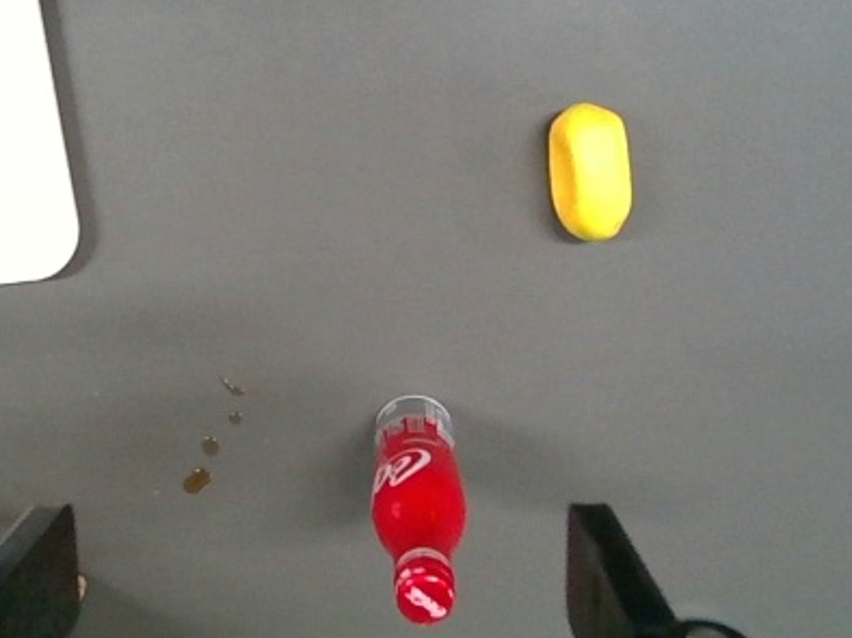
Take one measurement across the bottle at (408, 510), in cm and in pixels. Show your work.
Actual size ≈ 4.9 cm
Opposite edges: (373, 510), (466, 510)
Size in pixels = 466 - 373 = 93 px
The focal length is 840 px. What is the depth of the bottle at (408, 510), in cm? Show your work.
Depth = focal length · actual size / size in pixels = 840 · 4.9 / 93 = 44.3 cm
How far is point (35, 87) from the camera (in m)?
0.518
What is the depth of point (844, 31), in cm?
50.7
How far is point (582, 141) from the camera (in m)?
0.482
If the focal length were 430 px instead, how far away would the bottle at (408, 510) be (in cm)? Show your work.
Depth = focal length · actual size / size in pixels = 430 · 4.9 / 93 = 22.7 cm
